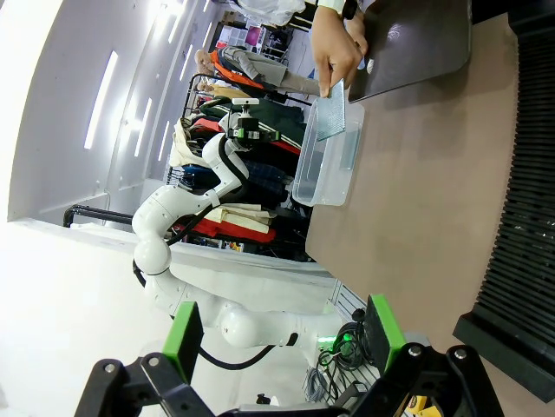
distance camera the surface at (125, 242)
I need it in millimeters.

1927

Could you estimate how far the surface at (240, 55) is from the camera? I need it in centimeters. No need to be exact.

296

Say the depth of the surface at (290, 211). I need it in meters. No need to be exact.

2.26

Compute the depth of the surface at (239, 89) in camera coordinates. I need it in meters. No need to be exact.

3.38

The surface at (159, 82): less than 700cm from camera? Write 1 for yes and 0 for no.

1

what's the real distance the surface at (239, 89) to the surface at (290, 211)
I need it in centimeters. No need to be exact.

188

